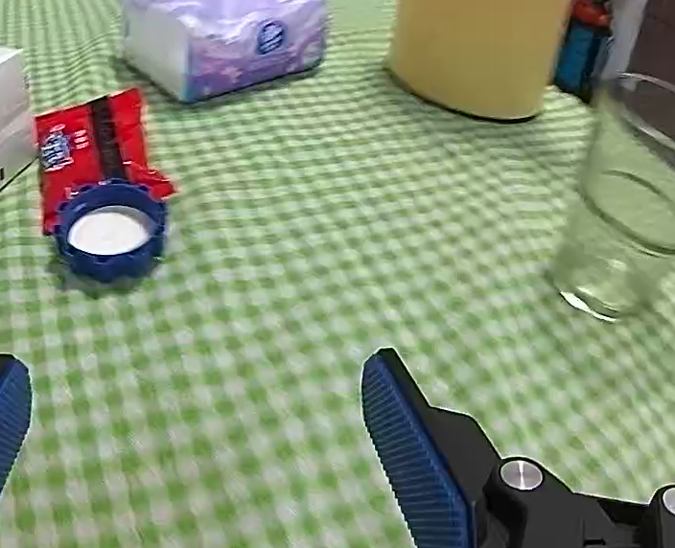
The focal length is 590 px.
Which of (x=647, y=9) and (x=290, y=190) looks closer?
(x=290, y=190)

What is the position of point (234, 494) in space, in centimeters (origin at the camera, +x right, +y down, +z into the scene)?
(-3.2, 7.7, 19.2)

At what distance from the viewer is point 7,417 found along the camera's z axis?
0.311ft

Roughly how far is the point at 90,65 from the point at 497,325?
33.4cm

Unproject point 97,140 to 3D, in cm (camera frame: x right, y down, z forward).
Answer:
(-12.9, -7.2, 29.5)

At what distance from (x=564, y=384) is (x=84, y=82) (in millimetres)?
353

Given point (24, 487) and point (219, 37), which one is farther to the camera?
point (219, 37)

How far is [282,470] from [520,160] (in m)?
0.28

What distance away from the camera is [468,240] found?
1.043 ft

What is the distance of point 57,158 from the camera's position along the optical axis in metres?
0.28

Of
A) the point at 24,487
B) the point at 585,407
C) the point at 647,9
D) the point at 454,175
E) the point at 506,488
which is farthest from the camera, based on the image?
the point at 647,9

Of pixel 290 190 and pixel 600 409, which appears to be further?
pixel 290 190

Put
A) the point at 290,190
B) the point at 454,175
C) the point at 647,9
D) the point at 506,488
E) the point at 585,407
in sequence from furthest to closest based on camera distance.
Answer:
the point at 647,9, the point at 454,175, the point at 290,190, the point at 585,407, the point at 506,488

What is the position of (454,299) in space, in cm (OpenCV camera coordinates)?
(5.7, 1.3, 28.3)

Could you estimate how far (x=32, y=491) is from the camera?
0.17 m

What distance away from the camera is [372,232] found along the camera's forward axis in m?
0.31

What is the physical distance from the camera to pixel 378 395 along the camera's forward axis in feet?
0.38

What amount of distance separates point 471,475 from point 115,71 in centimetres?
40.7

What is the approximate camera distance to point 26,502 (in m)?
0.17

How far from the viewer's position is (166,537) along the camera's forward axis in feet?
0.58

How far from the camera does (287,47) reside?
1.325 ft

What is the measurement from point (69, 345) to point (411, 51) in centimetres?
33.5

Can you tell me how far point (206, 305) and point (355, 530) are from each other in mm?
117
